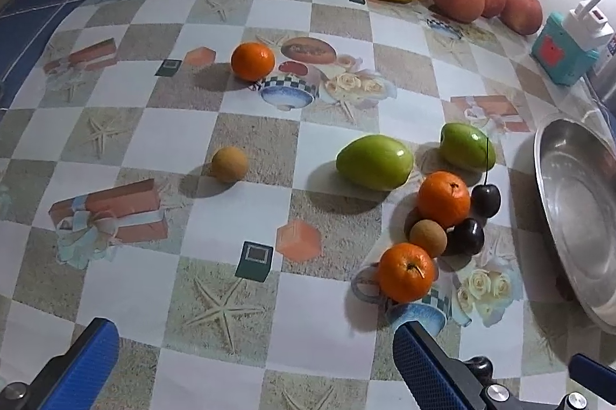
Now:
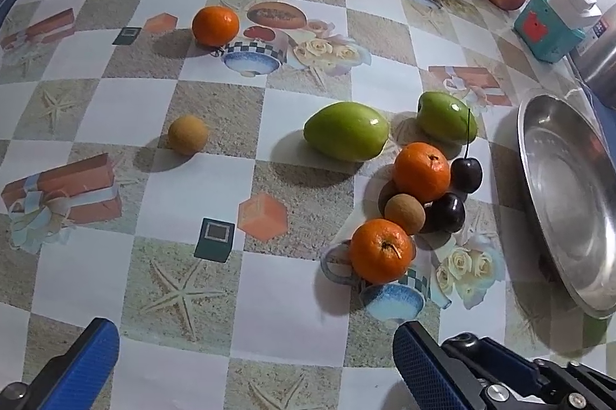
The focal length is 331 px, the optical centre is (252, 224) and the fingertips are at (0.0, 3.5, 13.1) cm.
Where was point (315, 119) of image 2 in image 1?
[346, 150]
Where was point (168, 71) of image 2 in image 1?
[209, 103]
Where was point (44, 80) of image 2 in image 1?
[89, 106]
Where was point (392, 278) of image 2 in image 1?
[416, 297]
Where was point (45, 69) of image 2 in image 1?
[90, 95]
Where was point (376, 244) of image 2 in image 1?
[402, 266]
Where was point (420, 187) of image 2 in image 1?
[442, 213]
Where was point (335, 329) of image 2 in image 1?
[363, 344]
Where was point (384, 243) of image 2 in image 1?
[408, 265]
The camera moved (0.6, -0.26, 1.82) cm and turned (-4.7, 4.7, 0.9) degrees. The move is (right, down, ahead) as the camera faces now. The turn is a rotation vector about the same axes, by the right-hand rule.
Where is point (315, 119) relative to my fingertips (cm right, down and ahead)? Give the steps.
Match in image 1: (346, 150)
Lens distortion: small
With the camera's turn undone = (346, 150) rotated by (4.7, -4.7, -0.9) degrees = (318, 121)
Parallax in x = 318 - 315 = 3 px, too small to triangulate
Depth ≈ 19.3 cm
Right of the camera ≈ 3.8 cm
Down from the camera ≈ -6.4 cm
From the fingertips = (right, down, depth) - fingertips = (3.8, -6.4, 19.3) - (0.0, 3.5, 13.1) = (3.8, -9.9, 6.2) cm
Would closing now pinch that exact spot? no
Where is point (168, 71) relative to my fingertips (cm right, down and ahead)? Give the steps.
Match in image 1: (209, 103)
Lens distortion: too large to triangulate
Depth ≈ 22.8 cm
Right of the camera ≈ -6.5 cm
Down from the camera ≈ -11.7 cm
From the fingertips = (right, down, depth) - fingertips = (-6.5, -11.7, 22.8) - (0.0, 3.5, 13.1) = (-6.5, -15.2, 9.7) cm
Would closing now pinch that exact spot? no
